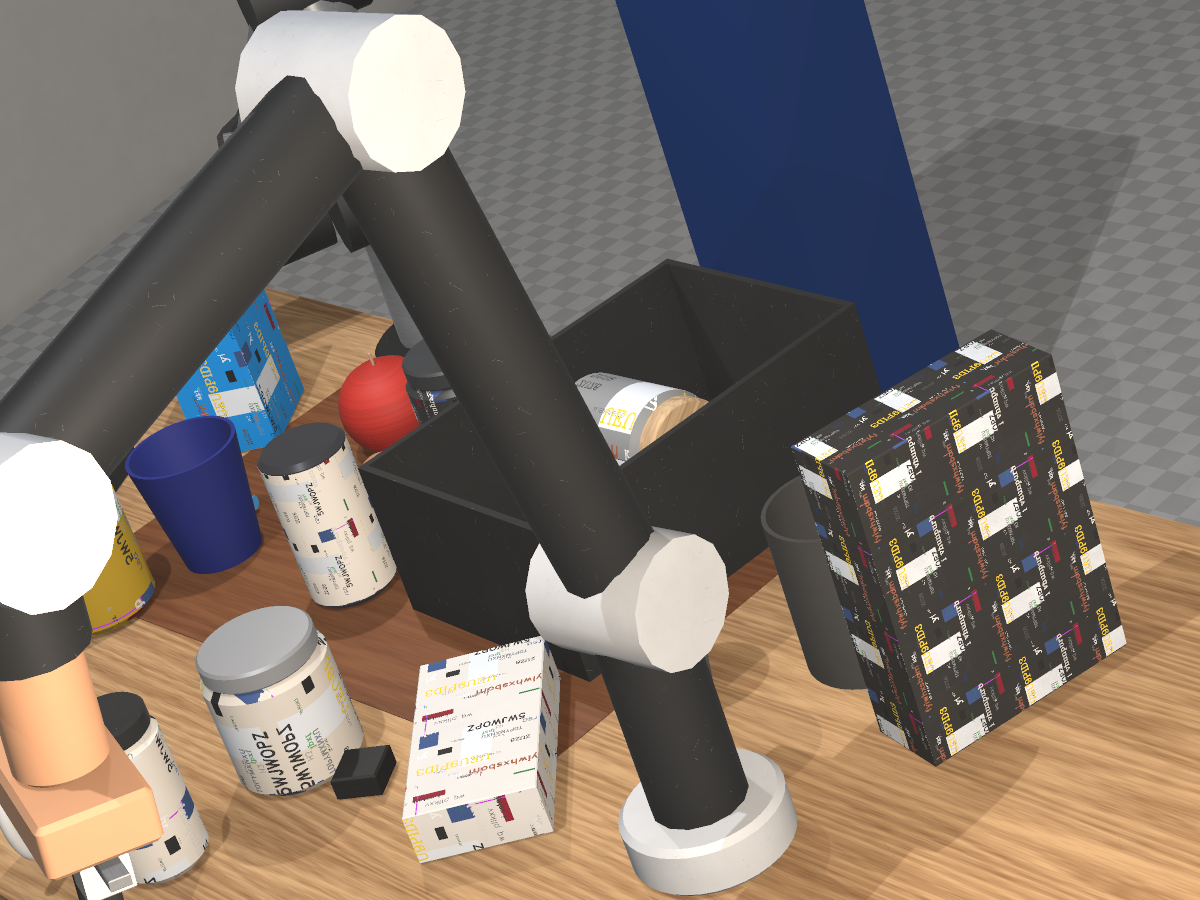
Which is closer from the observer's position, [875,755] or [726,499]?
[875,755]

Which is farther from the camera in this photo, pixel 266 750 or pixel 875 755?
pixel 266 750

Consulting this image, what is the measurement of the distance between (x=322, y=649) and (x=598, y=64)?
11.476ft

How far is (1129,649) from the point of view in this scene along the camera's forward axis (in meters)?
1.821

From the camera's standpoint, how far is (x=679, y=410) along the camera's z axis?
6.629 feet

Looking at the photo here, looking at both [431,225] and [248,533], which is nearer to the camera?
[431,225]

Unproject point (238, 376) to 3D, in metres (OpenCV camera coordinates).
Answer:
(-0.287, -0.058, 2.379)

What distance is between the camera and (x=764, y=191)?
3427 mm

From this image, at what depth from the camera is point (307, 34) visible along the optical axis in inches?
57.95

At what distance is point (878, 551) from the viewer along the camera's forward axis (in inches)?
67.20

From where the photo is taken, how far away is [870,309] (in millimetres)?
3516

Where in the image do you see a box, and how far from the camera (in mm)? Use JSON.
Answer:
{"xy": [483, 750], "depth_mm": 1869}

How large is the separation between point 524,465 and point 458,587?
0.454 meters

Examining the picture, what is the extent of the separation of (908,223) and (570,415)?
78.17 inches

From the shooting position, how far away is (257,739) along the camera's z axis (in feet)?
6.343

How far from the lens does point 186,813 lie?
190.8cm

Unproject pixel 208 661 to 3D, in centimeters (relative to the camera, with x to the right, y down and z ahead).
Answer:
(-25.4, 13.7, 194.1)

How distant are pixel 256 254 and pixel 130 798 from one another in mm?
262
